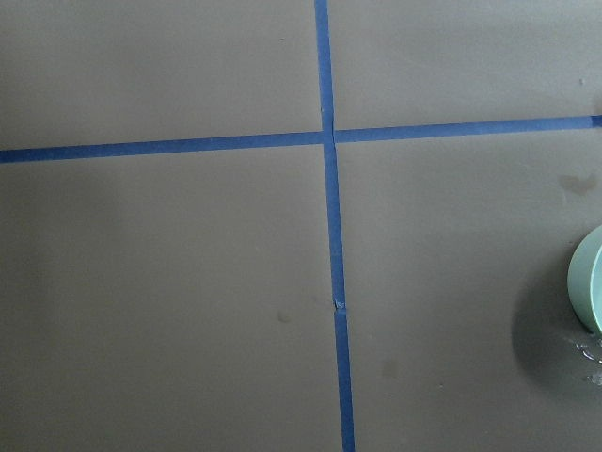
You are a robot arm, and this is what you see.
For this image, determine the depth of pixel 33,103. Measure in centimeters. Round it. Close to 33 cm.
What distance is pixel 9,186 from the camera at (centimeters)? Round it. Pixel 9,186 sits about 33 cm away.
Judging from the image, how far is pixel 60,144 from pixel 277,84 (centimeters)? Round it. That's roughly 17 cm.
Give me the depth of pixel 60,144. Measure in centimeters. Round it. I'd say 33 cm.
